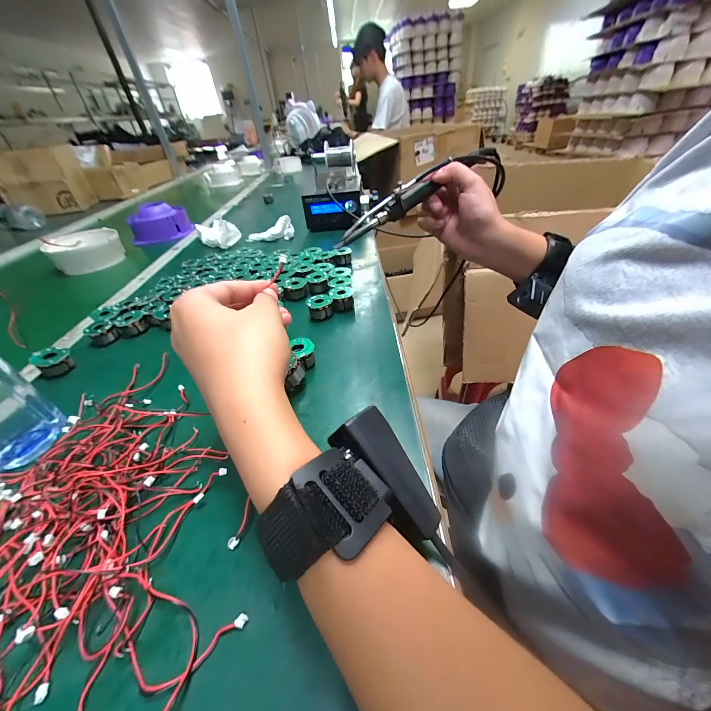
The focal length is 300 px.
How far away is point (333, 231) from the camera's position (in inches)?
26.05

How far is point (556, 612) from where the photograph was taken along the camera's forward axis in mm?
180

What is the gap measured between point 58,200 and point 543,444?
5.115ft

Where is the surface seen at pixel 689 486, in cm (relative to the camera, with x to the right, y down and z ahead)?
(12.6, 4.9, 11.4)

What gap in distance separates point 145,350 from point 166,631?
29.7 cm

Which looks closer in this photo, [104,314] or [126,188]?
[104,314]

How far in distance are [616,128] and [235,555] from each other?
2864 mm

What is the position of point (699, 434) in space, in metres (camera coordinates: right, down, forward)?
(0.131, 0.030, 0.115)

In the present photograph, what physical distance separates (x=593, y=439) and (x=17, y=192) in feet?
5.32

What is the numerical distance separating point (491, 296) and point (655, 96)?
2392 mm

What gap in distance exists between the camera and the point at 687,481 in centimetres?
11.5

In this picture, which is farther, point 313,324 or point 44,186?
point 44,186

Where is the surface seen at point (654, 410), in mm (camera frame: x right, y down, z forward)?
(131, 24, 132)

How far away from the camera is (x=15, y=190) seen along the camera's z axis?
1.00 m

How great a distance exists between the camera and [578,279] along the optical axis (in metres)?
0.19

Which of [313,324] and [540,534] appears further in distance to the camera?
[313,324]

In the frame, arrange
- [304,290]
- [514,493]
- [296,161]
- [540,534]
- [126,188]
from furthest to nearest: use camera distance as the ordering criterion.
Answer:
[296,161] > [126,188] > [304,290] > [514,493] > [540,534]

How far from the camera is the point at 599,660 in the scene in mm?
154

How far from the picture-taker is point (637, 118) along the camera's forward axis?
1.77 meters

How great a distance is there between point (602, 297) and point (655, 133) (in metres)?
2.64

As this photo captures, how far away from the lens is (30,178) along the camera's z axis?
3.175 feet

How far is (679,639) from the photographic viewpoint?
0.12 meters

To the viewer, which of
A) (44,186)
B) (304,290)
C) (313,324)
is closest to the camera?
(313,324)
